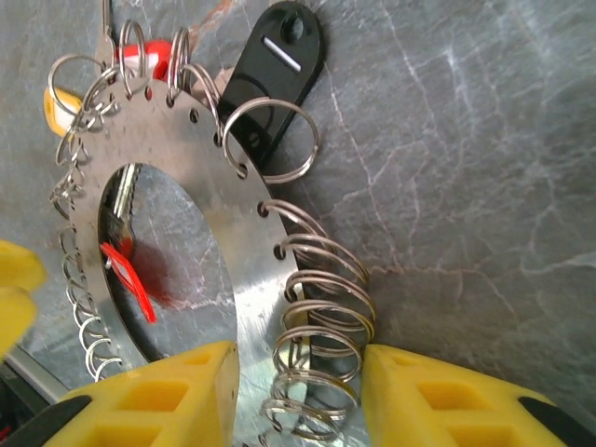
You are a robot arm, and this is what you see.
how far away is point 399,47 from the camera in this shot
7.6 centimeters
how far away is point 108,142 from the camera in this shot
13.3 centimeters
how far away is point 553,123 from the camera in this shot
6.2 centimeters
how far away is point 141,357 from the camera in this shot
15.5 centimeters
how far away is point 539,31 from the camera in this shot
6.1 centimeters
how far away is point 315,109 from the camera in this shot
9.1 centimeters
